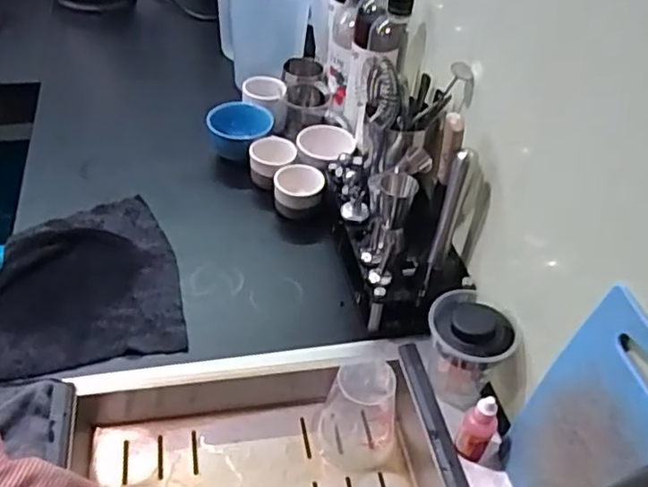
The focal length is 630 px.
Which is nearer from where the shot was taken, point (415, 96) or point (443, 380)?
point (443, 380)

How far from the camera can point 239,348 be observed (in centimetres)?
68.4

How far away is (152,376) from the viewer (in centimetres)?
64.5

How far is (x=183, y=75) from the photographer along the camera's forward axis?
1177 millimetres

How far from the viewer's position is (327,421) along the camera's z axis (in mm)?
680

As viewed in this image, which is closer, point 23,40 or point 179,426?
point 179,426

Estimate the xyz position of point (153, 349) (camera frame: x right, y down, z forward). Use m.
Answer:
(-0.184, 0.115, 0.676)

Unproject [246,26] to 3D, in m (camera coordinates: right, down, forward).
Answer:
(-0.129, -0.361, 1.039)

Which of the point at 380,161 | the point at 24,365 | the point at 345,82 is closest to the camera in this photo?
the point at 24,365

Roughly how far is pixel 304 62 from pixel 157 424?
61.0 centimetres

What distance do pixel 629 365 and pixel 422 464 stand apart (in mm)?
272

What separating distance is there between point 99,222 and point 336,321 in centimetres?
33.7

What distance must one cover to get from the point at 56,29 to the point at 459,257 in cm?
94.7

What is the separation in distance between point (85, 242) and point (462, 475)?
503 millimetres

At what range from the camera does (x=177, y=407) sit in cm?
66.4

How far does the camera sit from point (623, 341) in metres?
0.454

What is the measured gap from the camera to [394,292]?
2.227 feet

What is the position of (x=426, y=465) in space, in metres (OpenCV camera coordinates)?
(0.107, 0.231, 0.650)

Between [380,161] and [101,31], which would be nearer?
[380,161]

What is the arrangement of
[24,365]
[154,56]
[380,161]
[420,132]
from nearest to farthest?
[24,365]
[420,132]
[380,161]
[154,56]

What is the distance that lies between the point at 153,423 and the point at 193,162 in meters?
0.423

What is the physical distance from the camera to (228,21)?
1.077m

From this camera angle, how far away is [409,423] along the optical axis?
69.7cm
